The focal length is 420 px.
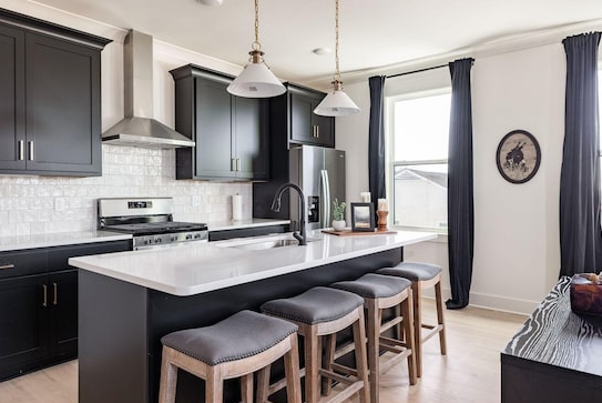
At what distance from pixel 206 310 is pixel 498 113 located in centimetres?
386

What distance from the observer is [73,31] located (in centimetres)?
325

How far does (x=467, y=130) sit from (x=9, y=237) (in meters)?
4.42

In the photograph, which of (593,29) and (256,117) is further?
(256,117)

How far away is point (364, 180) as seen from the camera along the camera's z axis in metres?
5.52

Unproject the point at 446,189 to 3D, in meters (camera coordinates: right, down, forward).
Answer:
(1.70, -0.15, 4.97)

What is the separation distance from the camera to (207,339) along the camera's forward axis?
5.28 feet

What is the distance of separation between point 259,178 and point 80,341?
10.6ft

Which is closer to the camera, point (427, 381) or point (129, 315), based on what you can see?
point (129, 315)

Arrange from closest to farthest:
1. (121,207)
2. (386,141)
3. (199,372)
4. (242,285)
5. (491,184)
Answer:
(199,372) → (242,285) → (121,207) → (491,184) → (386,141)

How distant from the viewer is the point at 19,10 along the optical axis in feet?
10.4

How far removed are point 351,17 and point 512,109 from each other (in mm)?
2013

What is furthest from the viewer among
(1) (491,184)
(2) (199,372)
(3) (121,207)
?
(1) (491,184)

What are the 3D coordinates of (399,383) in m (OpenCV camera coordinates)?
(0.64, 1.19, 2.78)

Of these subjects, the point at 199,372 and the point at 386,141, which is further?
the point at 386,141

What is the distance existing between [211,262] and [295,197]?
3.02 metres

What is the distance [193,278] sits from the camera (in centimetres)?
164

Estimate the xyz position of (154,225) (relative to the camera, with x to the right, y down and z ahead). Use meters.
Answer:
(-1.34, 0.22, 3.76)

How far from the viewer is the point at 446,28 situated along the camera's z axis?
13.0 ft

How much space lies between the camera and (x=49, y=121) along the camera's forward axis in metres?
3.16

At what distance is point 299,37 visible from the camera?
13.5 ft

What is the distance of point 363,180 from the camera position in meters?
5.53

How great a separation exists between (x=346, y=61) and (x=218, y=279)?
398cm
